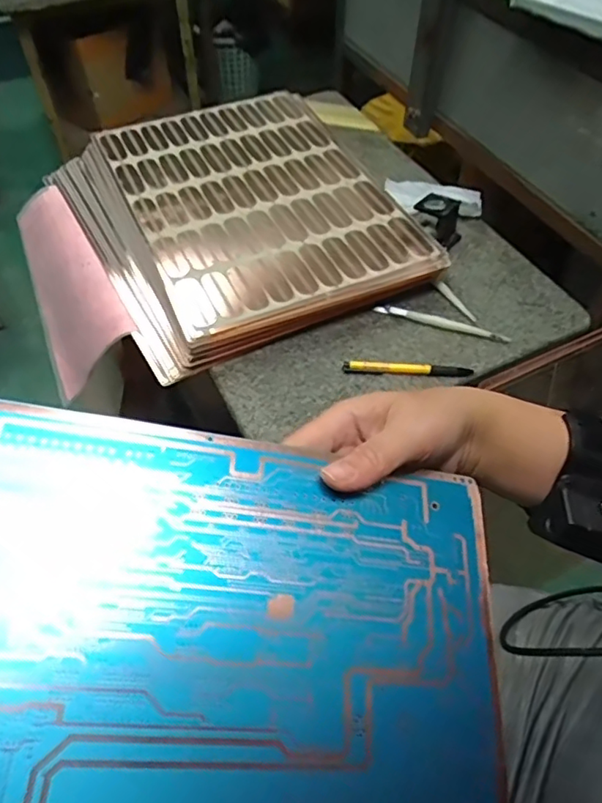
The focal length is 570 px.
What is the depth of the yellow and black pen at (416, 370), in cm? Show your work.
Edges: (342, 366), (473, 373)
True size across the line of sight ≈ 13.7 cm
Size in the image = √((473 - 342)² + (373 - 366)²) = 131 px
Depth = focal length × true size / size in the image = 570 × 13.7 / 131 = 59.6 cm
